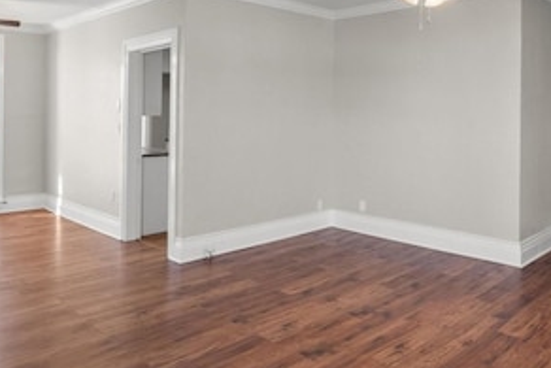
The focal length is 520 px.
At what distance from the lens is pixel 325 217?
20.7 ft

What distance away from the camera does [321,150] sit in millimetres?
6186

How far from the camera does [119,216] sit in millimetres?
5857

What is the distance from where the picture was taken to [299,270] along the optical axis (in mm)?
4741

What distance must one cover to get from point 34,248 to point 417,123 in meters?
4.24

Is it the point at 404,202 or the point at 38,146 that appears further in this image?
the point at 38,146

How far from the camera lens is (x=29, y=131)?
7.49 metres

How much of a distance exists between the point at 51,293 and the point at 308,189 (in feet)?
9.72

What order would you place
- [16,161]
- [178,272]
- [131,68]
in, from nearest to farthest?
1. [178,272]
2. [131,68]
3. [16,161]

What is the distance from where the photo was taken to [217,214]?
519 cm

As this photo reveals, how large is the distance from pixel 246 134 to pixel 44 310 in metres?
2.46

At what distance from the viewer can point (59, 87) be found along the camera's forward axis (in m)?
7.13

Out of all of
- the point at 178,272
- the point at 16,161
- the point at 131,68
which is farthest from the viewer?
the point at 16,161

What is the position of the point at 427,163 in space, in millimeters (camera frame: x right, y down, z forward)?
(1605, -244, 5422)

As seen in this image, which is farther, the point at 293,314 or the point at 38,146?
the point at 38,146

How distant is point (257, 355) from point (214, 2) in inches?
130

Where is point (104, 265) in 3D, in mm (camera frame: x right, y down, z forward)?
(-1589, 726, 4952)

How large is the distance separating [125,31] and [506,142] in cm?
414

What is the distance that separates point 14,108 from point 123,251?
340cm

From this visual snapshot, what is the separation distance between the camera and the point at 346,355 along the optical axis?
315 cm

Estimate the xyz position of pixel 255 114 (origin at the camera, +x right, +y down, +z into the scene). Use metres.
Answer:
(-0.21, -0.76, 5.40)

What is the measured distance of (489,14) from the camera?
4723 mm

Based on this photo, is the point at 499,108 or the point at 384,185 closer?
the point at 499,108
